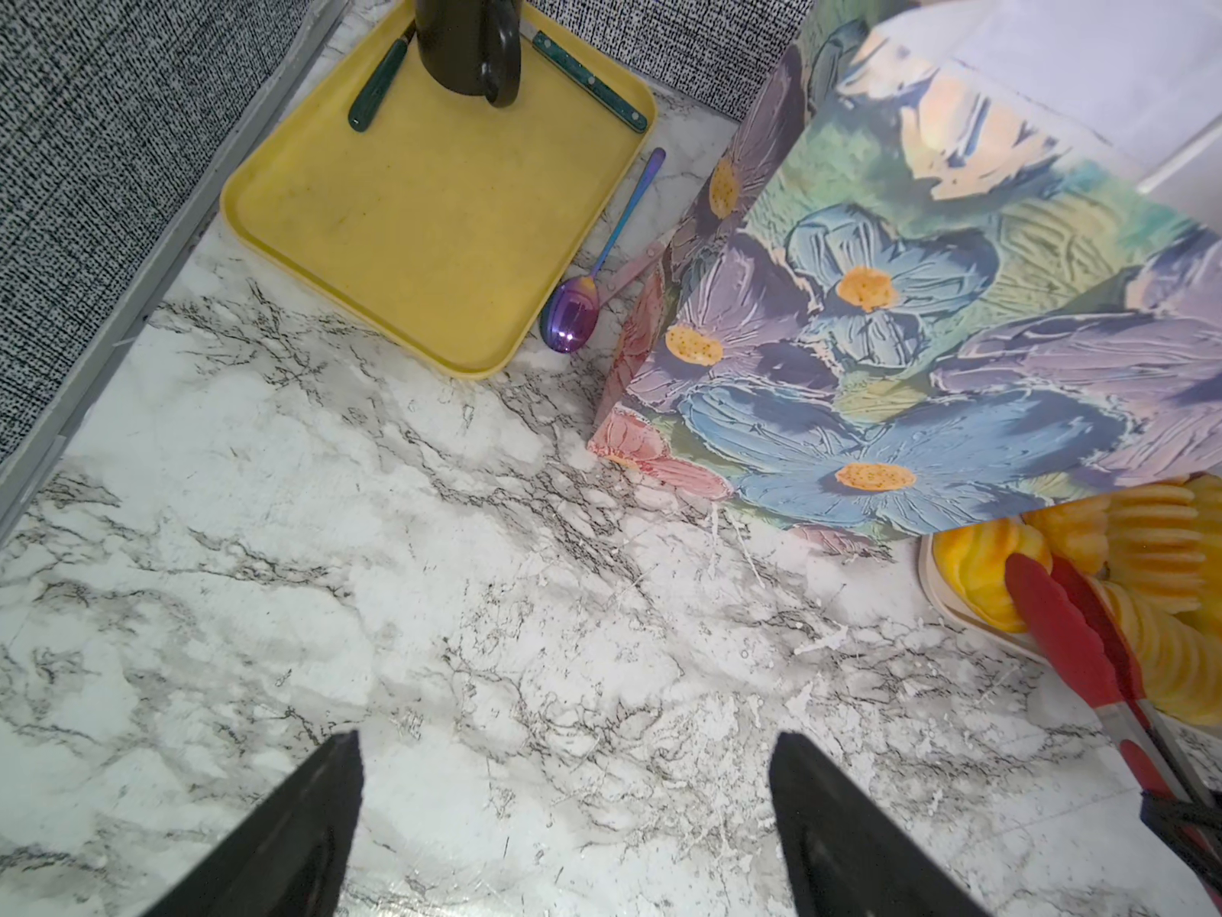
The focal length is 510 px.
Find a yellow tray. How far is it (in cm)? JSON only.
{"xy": [428, 215], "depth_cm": 37.9}
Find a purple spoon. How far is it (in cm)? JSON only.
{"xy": [570, 314], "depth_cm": 36.9}
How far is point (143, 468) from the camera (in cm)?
30.4
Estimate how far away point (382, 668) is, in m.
0.305
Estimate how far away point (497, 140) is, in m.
0.407
